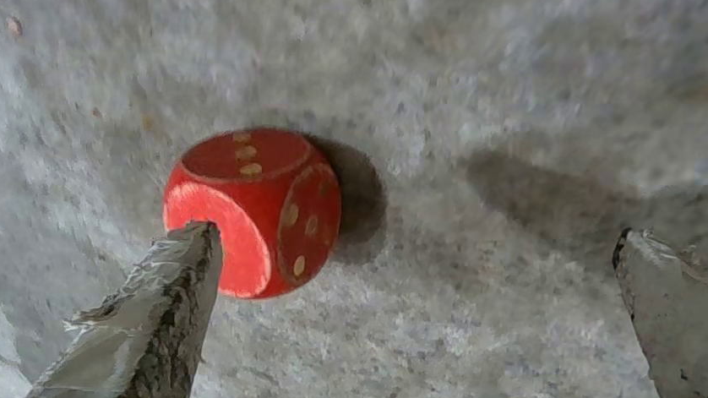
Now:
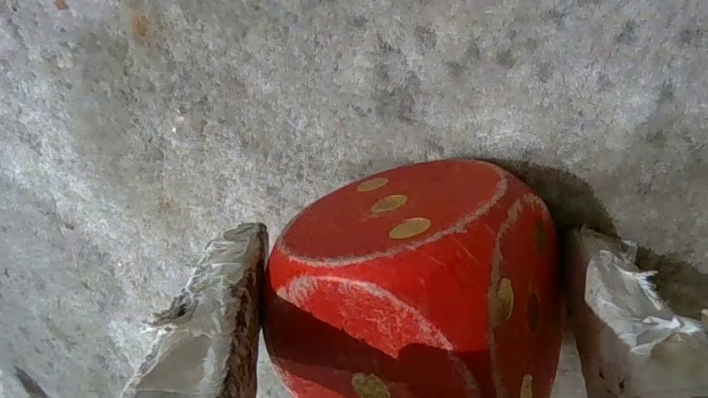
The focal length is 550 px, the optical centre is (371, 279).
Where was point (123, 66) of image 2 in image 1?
[138, 145]
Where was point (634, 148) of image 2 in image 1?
[423, 163]
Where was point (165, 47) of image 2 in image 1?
[165, 132]
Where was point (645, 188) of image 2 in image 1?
[434, 182]
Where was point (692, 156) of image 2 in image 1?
[449, 164]
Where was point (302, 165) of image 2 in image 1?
hidden
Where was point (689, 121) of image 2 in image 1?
[442, 146]
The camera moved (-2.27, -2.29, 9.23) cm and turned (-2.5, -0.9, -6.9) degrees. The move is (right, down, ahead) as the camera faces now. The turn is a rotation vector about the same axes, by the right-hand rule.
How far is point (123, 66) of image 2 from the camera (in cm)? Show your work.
Match in image 1: (138, 145)
Lens distortion: small
Corrected for the turn = (138, 145) rotated by (2.5, 0.9, 6.9) degrees = (165, 93)
Parallax in x = 165 − 123 = 42 px
Pixels from centre = 165 − 371 = -206 px
Depth = (focal length × move right − pixels from centre × move ahead) / parallax = (550 × (-2.27) − (-206) × 9.23) / 42 = (-1248.5 − (-1901.38)) / 42 = 652.88 / 42 = 15.5 cm
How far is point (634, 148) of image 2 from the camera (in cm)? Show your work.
Match in image 1: (423, 163)
Lens distortion: small
Corrected for the turn = (423, 163) rotated by (2.5, 0.9, 6.9) degrees = (447, 145)
Parallax in x = 447 − 634 = -187 px
Pixels from centre = 447 − 371 = 76 px
Depth = (focal length × move right − pixels from centre × move ahead) / parallax = (550 × (-2.27) − 76 × 9.23) / (-187) = (-1248.5 − 701.48) / (-187) = -1949.98 / (-187) = 10.4 cm
